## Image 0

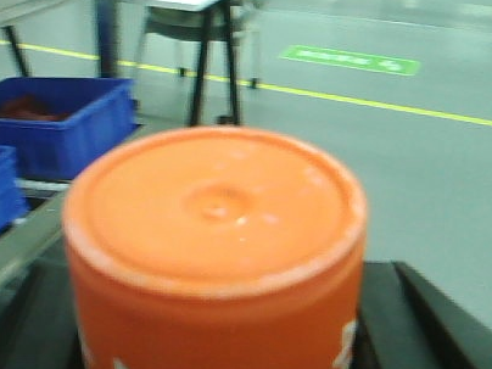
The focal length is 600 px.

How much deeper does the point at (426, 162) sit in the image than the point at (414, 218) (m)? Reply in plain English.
With the point at (414, 218) set to zero depth, the point at (426, 162) sits at 0.44m.
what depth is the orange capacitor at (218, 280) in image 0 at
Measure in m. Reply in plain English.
The distance from the camera to the orange capacitor at (218, 280) in image 0 is 0.08m.
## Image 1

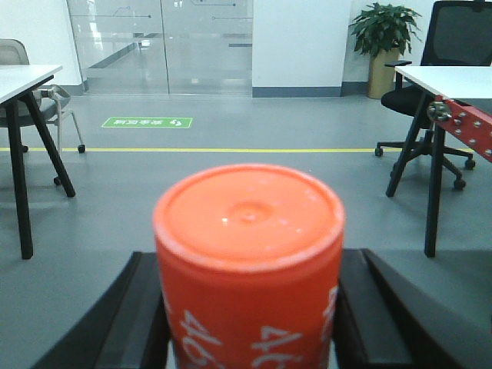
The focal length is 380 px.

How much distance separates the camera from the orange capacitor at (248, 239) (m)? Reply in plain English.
Along the camera's viewing axis, the orange capacitor at (248, 239) is 0.08m out.
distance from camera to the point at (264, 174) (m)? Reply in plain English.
The camera's distance to the point at (264, 174) comes out to 0.10m.
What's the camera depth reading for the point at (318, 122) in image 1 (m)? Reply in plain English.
The distance between the lens and the point at (318, 122) in image 1 is 3.41m.
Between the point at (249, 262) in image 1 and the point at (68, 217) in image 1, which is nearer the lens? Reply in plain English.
Of the point at (249, 262) in image 1 and the point at (68, 217) in image 1, the one nearer the lens is the point at (249, 262) in image 1.
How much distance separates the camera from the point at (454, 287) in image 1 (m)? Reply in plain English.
As far as I can tell, the point at (454, 287) in image 1 is 1.55m from the camera.
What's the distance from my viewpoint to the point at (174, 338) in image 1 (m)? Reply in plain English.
The camera's distance to the point at (174, 338) in image 1 comes out to 0.09m.
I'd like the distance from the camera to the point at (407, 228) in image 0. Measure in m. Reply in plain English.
Relative to the camera, the point at (407, 228) in image 0 sits at a depth of 2.62m.
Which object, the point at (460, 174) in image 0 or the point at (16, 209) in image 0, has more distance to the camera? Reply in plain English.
From the camera's viewpoint, the farther of the point at (460, 174) in image 0 and the point at (16, 209) in image 0 is the point at (460, 174) in image 0.
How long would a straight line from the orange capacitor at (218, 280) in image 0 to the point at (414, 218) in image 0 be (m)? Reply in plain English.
Taking depth into account, the orange capacitor at (218, 280) in image 0 and the point at (414, 218) in image 0 are 2.71m apart.
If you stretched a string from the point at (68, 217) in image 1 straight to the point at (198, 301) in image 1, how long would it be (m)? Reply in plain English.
A straight line from the point at (68, 217) in image 1 to the point at (198, 301) in image 1 would be 2.18m long.
